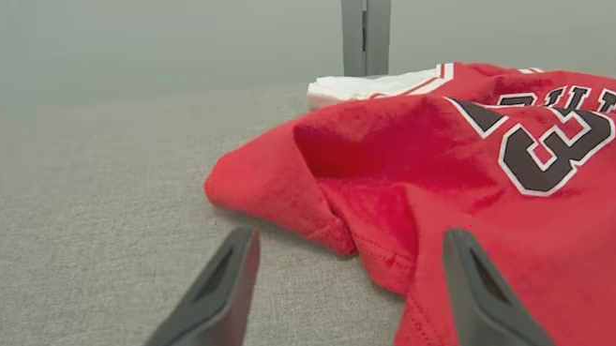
**Question:** How far off is point column 329, row 271 from whoever took this picture? Measure in mm. Tell me briefly.
**Answer:** Roughly 222 millimeters from the viewpoint.

**Question:** Between point column 61, row 333 and point column 549, row 43, which is further from where the shot was taken? Tell me briefly.
**Answer:** It would be point column 549, row 43.

**Question:** From the camera, how far is point column 456, row 243? Measure in mm. Tell me briefly.
**Answer:** Close to 98 millimeters.

**Question:** depth check: point column 262, row 6 beyond point column 161, row 288? True or false?
**Answer:** true

**Question:** Less than 900 millimeters from the camera: is that where point column 111, row 51 is? True or false?
**Answer:** true

**Question:** Based on this photo, what's the distance between point column 456, row 243 and point column 549, row 43? Measure in mm. Tell me briefly.
**Answer:** They're about 813 millimeters apart.

